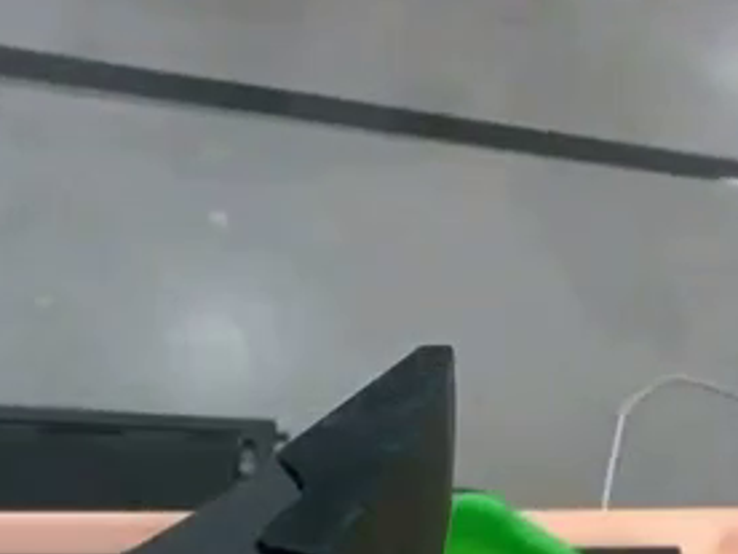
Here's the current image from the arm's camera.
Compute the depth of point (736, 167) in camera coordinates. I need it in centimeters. Estimated at 182.9 cm.
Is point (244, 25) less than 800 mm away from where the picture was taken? nope
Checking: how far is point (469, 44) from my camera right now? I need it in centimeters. The camera is 190.7 cm from point (469, 44).
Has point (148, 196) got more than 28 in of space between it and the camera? yep
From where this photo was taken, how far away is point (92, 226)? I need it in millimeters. Around 1527 mm.
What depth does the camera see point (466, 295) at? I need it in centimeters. About 154.6 cm.
